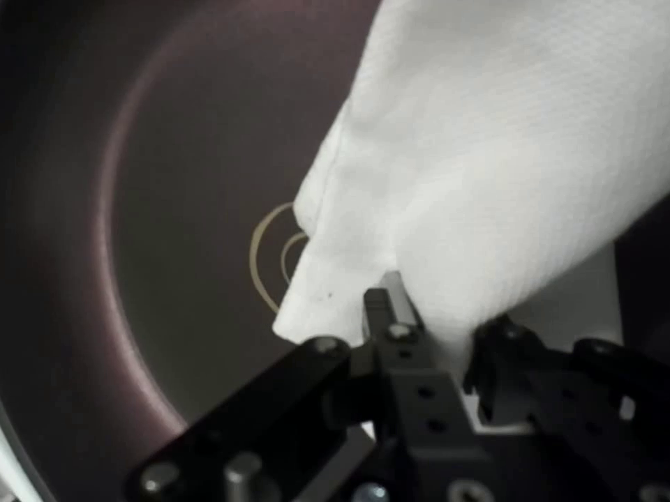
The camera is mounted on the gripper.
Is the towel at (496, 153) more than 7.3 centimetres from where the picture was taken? Yes
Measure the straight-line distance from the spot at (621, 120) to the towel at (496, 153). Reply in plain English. The vector from the spot at (621, 120) to the towel at (496, 153) has a length of 2.8 centimetres.
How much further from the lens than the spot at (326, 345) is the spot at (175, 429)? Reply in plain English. The depth offset of the spot at (175, 429) relative to the spot at (326, 345) is 14.1 centimetres.
